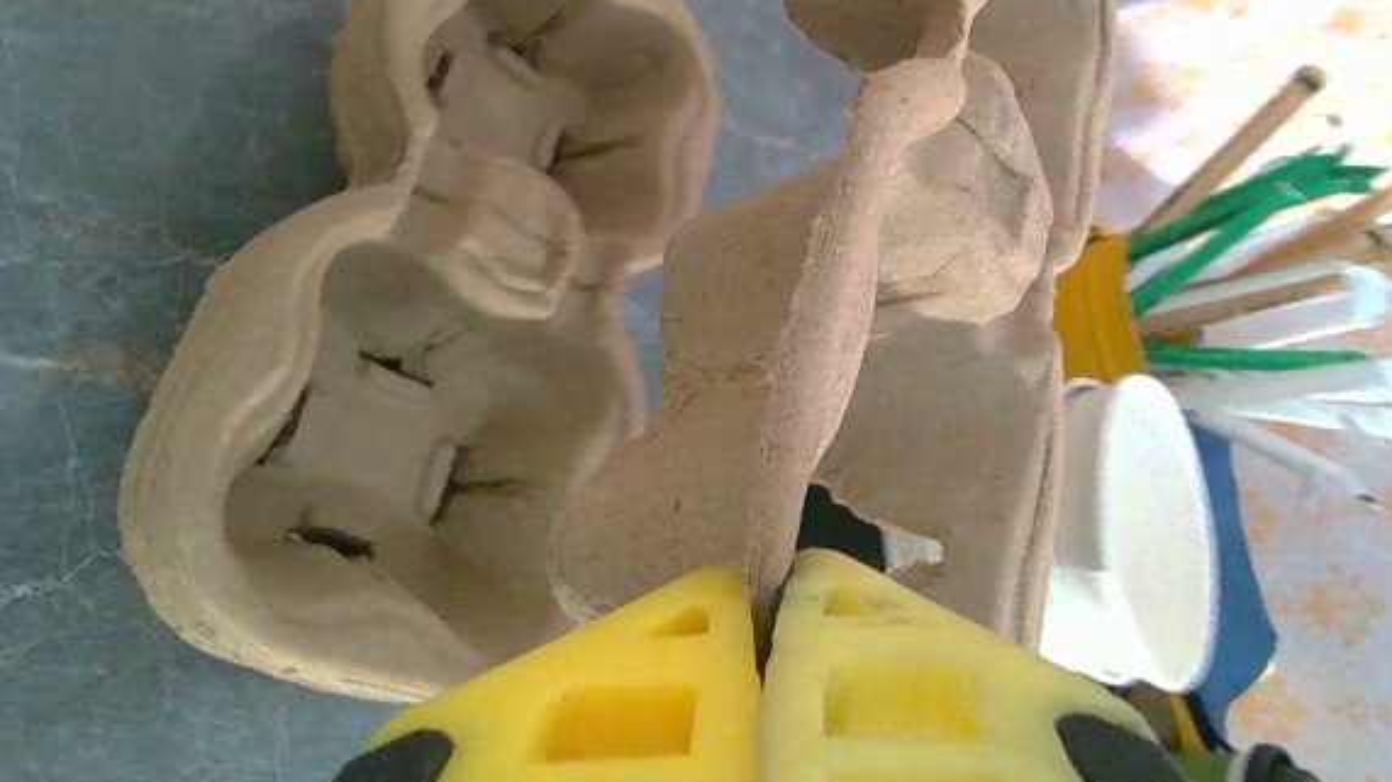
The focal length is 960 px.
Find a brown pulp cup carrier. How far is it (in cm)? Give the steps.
Pixel: (403, 373)
Endpoints: (268, 229), (632, 353)
Size in pixels = √((632 − 268)² + (353 − 229)²) = 385 px
Actual size ≈ 9.4 cm
Depth = focal length × actual size ÷ size in pixels = 960 × 9.4 ÷ 385 = 23.4 cm
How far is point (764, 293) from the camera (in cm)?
12.7
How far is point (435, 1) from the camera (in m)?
0.236
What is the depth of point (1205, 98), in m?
0.645
